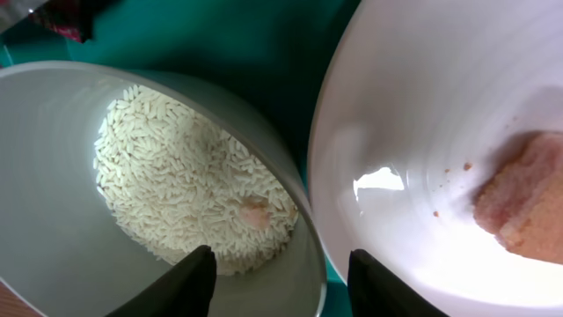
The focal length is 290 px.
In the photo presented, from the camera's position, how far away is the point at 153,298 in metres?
0.060

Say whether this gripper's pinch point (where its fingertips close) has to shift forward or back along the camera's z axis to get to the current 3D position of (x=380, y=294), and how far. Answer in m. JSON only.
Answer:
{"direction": "back", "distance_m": 0.027}

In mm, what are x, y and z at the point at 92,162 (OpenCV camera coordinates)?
(-77, 1, 115)

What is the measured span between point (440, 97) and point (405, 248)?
0.212 feet

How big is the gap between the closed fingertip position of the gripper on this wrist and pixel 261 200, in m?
0.026

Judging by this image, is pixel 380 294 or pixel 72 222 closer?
pixel 380 294

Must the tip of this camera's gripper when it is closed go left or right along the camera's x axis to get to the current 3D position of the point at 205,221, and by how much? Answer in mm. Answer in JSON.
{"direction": "left", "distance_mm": 32}

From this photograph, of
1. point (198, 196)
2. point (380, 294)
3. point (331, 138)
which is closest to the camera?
point (380, 294)

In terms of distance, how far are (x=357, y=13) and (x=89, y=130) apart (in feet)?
0.338

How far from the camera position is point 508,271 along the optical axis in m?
0.118

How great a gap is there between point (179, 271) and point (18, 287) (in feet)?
0.238

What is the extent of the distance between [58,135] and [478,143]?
14.7 cm

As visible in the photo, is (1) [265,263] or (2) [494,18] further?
(1) [265,263]

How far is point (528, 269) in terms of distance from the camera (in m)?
0.116

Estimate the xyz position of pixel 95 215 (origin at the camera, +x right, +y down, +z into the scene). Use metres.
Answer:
(-0.080, 0.024, 0.121)

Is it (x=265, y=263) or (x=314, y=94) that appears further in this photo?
(x=265, y=263)

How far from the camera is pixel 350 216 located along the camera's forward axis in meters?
0.114

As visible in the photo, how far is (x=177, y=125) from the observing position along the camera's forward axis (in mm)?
106

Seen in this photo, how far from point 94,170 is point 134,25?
6.0cm

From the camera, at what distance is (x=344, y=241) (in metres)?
0.119

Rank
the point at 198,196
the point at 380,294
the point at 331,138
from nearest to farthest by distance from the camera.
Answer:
the point at 380,294 < the point at 331,138 < the point at 198,196

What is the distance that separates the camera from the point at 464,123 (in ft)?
0.310

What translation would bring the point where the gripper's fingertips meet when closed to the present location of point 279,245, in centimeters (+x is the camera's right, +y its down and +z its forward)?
(0.0, 0.2, 2.5)

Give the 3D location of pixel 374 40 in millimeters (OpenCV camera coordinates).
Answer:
(27, -35, 83)

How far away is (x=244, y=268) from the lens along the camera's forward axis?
0.128 m

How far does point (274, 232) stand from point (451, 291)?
8.6 cm

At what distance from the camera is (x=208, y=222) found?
0.401 feet
